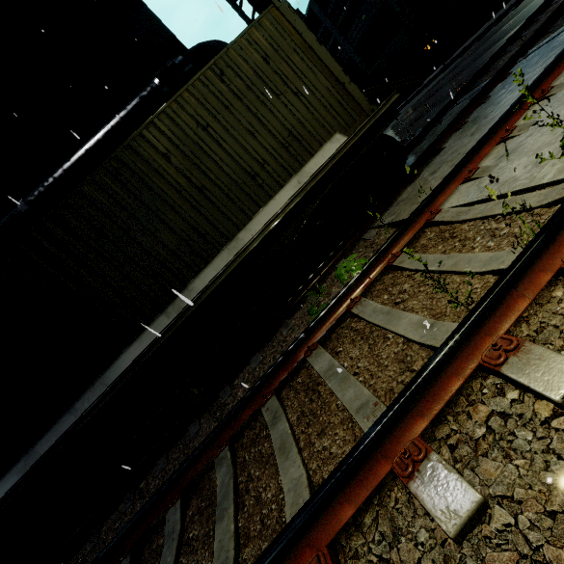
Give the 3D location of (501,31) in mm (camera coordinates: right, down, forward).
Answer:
(10879, -12396, 14914)

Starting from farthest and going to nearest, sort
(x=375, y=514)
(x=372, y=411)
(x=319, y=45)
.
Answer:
(x=319, y=45) > (x=372, y=411) > (x=375, y=514)

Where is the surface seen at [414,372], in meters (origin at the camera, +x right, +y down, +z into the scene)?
(0.99, 0.68, 2.28)

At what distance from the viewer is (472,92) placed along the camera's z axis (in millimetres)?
7826

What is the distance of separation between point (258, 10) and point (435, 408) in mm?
10844

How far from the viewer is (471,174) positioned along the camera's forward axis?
3825 mm

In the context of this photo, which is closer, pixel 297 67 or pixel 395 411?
pixel 395 411

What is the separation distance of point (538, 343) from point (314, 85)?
585cm

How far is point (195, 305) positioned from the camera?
5.43 meters

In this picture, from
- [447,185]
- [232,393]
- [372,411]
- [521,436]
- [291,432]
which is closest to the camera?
[521,436]

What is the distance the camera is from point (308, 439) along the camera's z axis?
2.68 metres

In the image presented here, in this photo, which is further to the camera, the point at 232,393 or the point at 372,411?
the point at 232,393

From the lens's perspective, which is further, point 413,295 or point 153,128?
point 153,128

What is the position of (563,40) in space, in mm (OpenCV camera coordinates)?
(4868, -4165, 5180)

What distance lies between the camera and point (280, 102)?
225 inches

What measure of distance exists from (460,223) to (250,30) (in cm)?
511

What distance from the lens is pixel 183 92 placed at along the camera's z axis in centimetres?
542

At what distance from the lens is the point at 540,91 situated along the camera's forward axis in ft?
13.5

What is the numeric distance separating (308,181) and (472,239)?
10.9 feet

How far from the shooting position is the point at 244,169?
222 inches

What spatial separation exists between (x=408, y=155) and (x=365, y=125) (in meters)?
3.24

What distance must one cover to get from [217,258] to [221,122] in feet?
7.95

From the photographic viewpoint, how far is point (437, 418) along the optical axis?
1.83 metres
